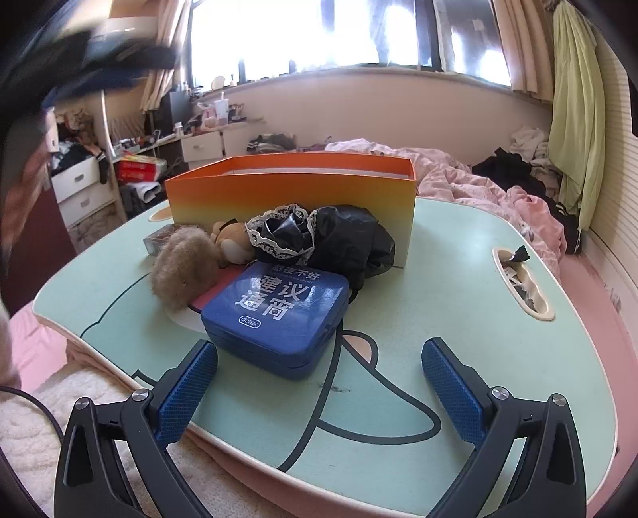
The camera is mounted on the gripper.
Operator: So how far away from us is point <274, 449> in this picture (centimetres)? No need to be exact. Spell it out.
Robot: seven centimetres
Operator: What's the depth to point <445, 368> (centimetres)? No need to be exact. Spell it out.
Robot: eight centimetres
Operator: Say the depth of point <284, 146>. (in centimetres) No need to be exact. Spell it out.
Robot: one hundred nine centimetres
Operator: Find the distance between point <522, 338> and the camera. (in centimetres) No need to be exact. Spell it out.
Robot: ten centimetres
